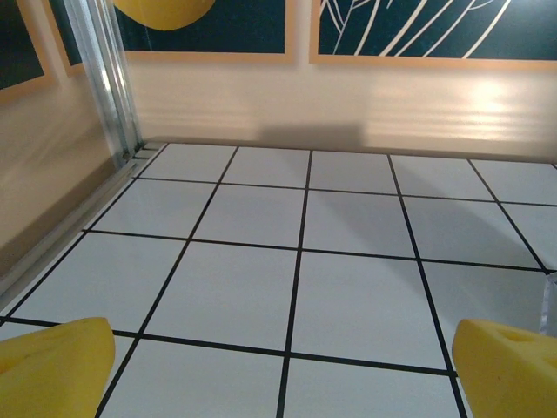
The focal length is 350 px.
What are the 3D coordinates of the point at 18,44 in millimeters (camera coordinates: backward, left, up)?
(-342, 259, 166)

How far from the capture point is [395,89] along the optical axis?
0.438 meters

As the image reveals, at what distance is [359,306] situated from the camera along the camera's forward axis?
247mm

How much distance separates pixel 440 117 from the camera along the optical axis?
1.473 ft

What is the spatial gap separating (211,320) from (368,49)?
36.3cm

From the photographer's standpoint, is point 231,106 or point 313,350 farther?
point 231,106

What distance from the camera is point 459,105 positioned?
1.439 ft

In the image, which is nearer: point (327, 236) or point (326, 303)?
point (326, 303)

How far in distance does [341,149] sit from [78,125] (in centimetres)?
34.9

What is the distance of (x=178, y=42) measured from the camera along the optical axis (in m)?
0.442

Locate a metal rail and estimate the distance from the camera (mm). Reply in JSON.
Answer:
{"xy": [104, 78], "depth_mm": 449}

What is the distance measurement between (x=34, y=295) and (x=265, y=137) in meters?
0.338

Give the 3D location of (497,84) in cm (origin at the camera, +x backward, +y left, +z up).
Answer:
(-41.9, -27.1, 15.5)

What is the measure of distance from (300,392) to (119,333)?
0.411ft

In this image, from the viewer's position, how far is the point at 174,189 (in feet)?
1.248

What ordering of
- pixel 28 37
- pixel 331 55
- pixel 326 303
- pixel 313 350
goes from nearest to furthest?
pixel 313 350 < pixel 326 303 < pixel 28 37 < pixel 331 55

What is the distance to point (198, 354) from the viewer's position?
216 mm

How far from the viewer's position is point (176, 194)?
0.372m
